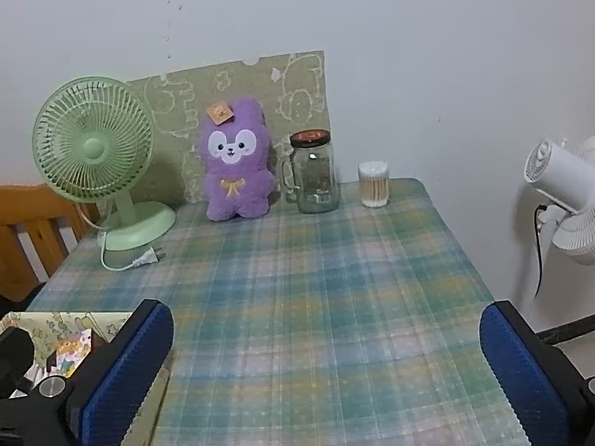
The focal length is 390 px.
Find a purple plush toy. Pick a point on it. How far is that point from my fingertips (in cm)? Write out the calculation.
Where the fingertips would meet: pixel (328, 303), depth: about 12.9 cm
Purple plush toy: pixel (231, 149), depth: about 70.4 cm
Ahead = object depth - fingertip depth = 70.4 - 12.9 = 57.5 cm
Right of the fingertips: about -17.4 cm
Down from the fingertips: about -12.2 cm
Total distance = sqrt(ahead^2 + right^2 + down^2) = sqrt(57.5^2 + (-17.4)^2 + (-12.2)^2) = 61.3 cm
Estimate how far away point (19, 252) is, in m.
0.829
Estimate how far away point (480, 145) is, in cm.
82.4
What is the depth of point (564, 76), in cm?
76.7
